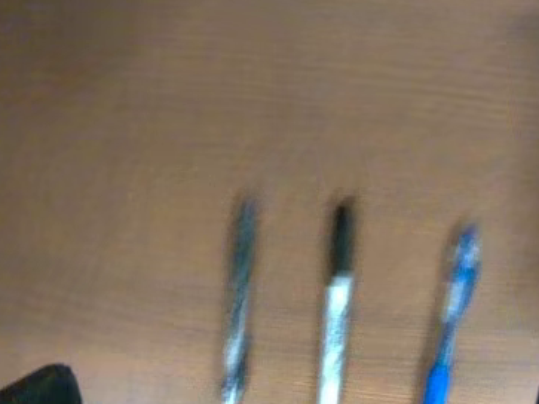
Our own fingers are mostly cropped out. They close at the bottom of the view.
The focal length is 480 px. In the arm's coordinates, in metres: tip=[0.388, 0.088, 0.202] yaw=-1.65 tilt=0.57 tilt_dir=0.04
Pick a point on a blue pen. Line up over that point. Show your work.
Blue pen: at (466, 269)
Where the gripper would land: (339, 309)
Offset right in the image ≈ 0.079 m
Offset up in the image ≈ 0.025 m
Image right, in the arm's axes = (cos(yaw), sin(yaw)) = (cos(-1.65), sin(-1.65)) = (-0.079, -0.997)
Image up, in the arm's axes = (-sin(yaw), cos(yaw)) = (0.997, -0.079)
Move = offset right · image right + offset up · image up = 0.079 · (-0.079, -0.997) + 0.025 · (0.997, -0.079) = (0.019, -0.081) m
Target = tip + move = (0.388, 0.088) + (0.019, -0.081) = (0.407, 0.007) m
Distance to move = √(0.019² + (-0.081)²) = 0.083 m
Lined up before moving (within 0.02 m)? 0.083 ≥ 0.02, so no
